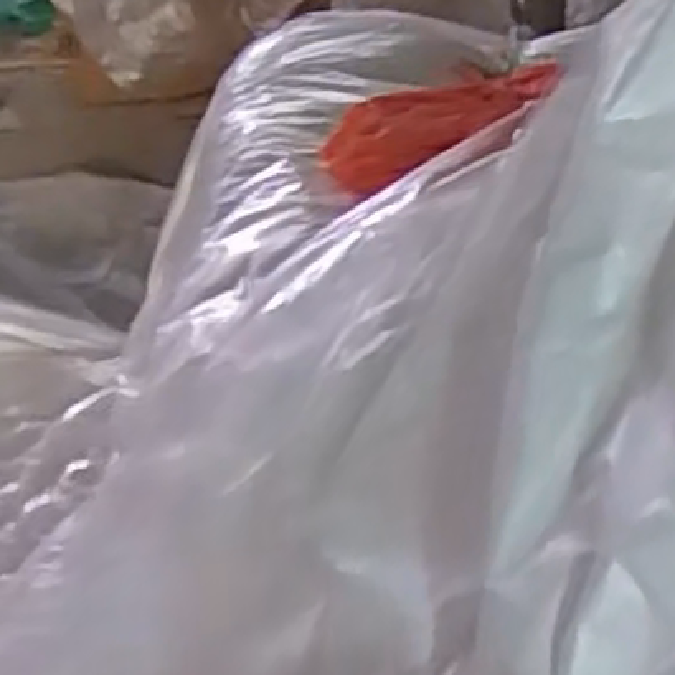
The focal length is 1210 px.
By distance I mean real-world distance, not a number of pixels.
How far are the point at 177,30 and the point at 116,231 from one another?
12.40 inches

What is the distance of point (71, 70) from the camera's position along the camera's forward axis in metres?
1.964

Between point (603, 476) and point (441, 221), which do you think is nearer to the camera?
point (603, 476)

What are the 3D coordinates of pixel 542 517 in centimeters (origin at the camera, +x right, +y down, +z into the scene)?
(9.1, 7.9, 54.7)

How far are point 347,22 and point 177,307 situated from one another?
0.388 m

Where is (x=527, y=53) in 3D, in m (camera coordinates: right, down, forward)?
(0.185, -0.276, 1.153)

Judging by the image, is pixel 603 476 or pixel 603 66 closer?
pixel 603 476

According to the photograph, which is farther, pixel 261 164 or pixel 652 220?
pixel 261 164

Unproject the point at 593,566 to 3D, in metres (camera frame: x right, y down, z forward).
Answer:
(0.105, 0.092, 0.506)

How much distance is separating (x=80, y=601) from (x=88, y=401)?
601 millimetres

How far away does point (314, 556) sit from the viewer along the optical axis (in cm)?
64.1

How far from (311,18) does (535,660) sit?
0.823 metres

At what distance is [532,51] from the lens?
115.4 centimetres

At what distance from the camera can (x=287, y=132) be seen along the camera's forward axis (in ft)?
3.439

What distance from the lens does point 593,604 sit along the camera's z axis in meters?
0.500

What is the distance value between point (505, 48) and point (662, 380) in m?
0.670

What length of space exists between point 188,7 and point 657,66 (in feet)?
4.132

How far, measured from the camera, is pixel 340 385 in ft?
2.265

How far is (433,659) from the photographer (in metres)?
0.566

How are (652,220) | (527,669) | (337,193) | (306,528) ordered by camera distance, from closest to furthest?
(527,669) → (652,220) → (306,528) → (337,193)

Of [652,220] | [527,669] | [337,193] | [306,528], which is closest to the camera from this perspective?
[527,669]

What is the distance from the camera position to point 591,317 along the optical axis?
1.859ft

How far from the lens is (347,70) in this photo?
1108 mm
